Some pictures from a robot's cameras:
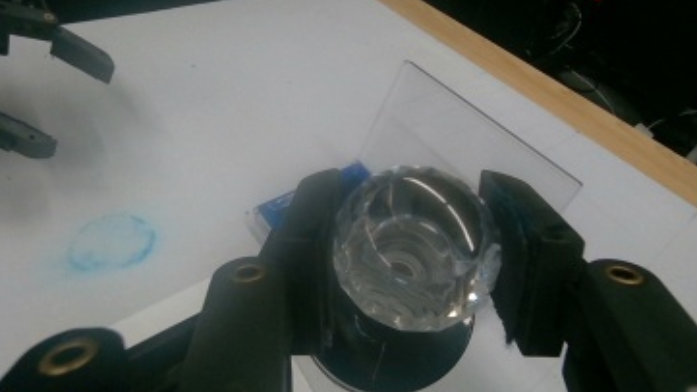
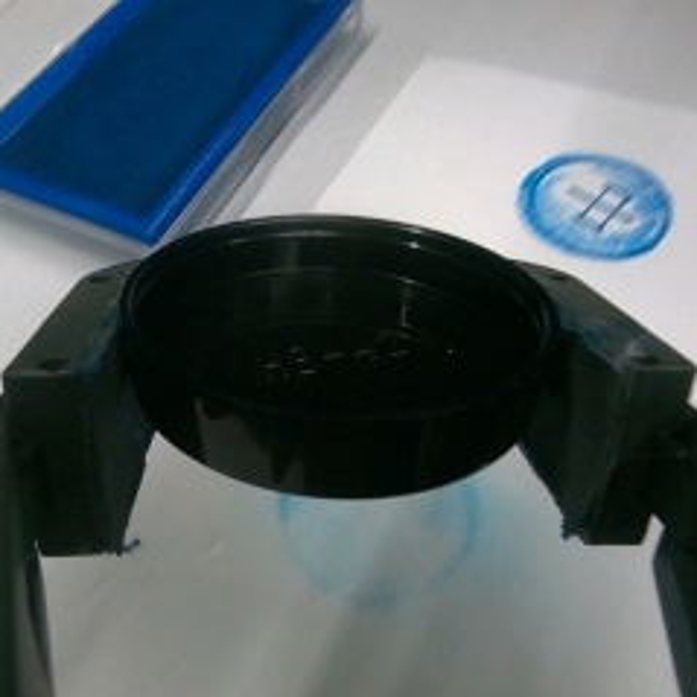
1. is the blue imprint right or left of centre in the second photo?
Right.
